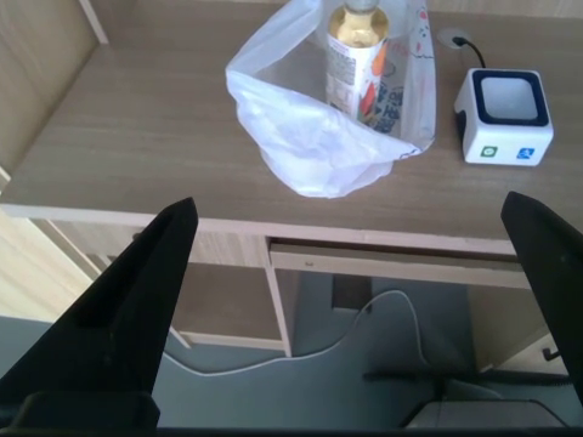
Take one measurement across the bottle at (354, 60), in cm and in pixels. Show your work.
Real size ≈ 6.8 cm
Opposite edges: (327, 57), (382, 63)
Size in the image = √((382 - 327)² + (63 - 57)²) = 55 px
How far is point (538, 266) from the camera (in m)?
0.111
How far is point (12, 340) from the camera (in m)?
1.168
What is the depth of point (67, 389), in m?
0.072
